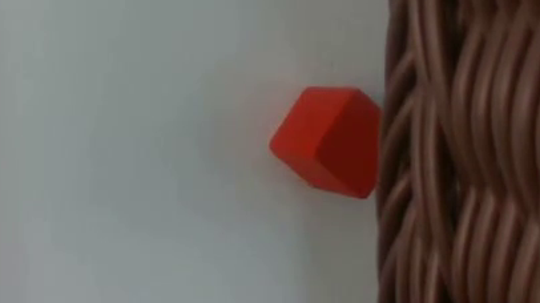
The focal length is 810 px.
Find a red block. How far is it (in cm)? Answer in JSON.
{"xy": [327, 141], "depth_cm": 29.5}
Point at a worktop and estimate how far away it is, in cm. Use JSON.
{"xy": [13, 152], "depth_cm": 27.4}
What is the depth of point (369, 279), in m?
0.340
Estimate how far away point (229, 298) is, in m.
0.312
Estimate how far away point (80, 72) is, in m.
0.282
